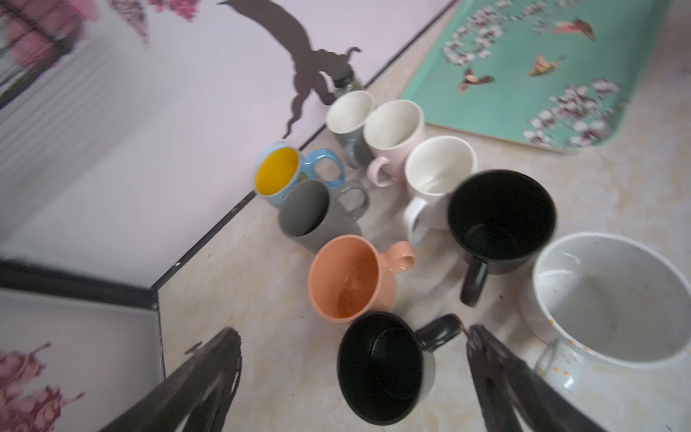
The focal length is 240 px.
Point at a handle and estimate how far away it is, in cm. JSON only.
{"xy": [445, 327], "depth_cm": 22.6}
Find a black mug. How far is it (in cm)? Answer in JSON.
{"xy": [502, 210], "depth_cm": 27.7}
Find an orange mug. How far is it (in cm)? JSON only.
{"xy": [351, 281], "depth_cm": 34.3}
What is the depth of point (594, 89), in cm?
33.6
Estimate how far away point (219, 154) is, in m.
0.495
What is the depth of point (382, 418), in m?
0.198
